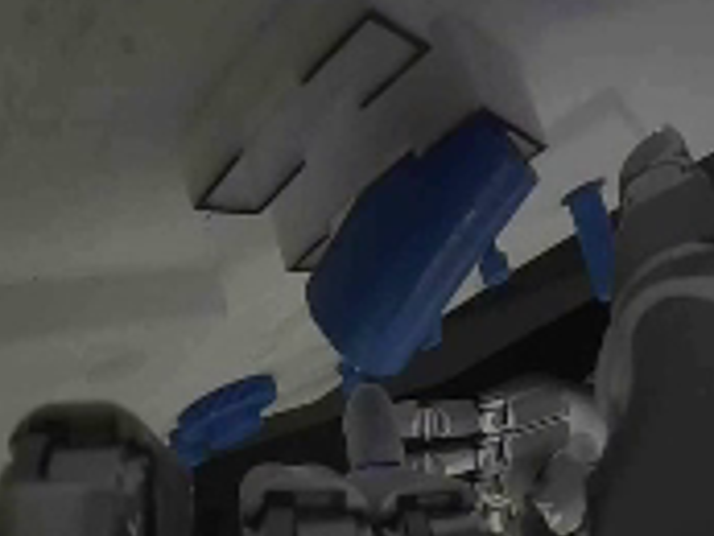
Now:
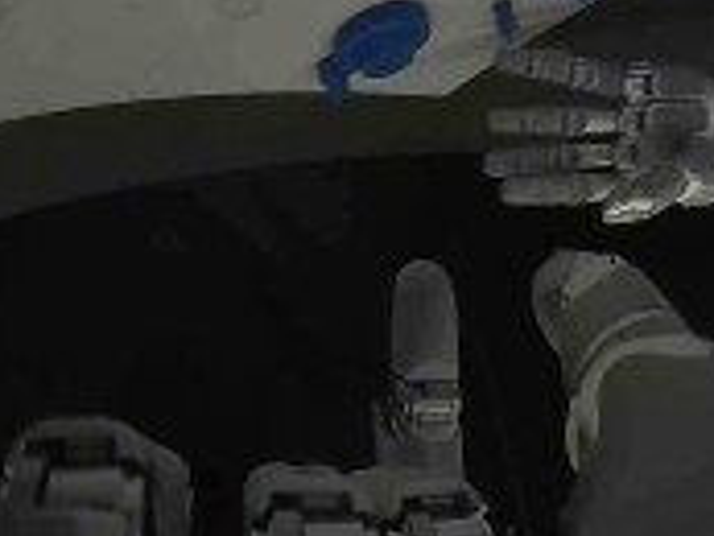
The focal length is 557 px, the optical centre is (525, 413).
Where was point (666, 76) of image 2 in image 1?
[521, 402]
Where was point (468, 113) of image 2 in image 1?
[342, 401]
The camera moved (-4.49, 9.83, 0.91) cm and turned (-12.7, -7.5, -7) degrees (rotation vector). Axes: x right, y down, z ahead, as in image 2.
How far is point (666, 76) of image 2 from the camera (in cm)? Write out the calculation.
In image 1: (521, 402)
Lens distortion: too large to triangulate
Depth ~ 31.9 cm
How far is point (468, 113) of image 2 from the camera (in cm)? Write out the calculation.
In image 1: (342, 401)
Lens distortion: too large to triangulate
Depth ~ 54.4 cm
